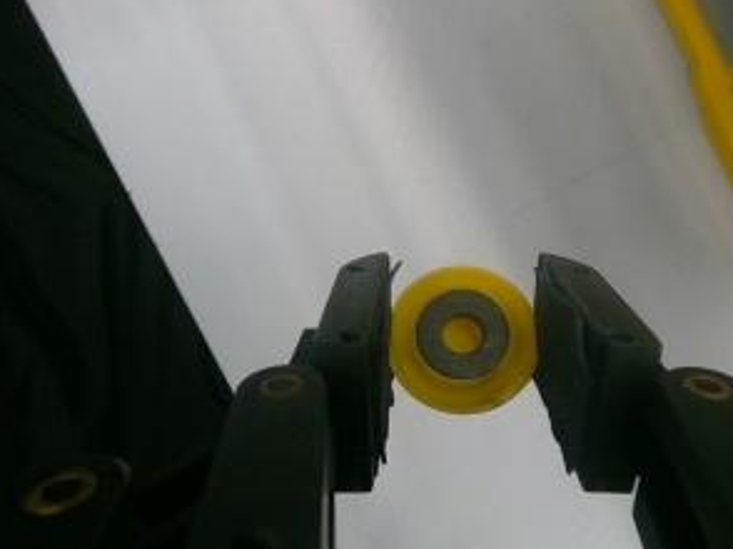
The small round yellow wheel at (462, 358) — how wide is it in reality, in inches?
Probably around 0.9 inches.

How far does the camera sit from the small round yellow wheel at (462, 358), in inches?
Depth: 3.5 inches.

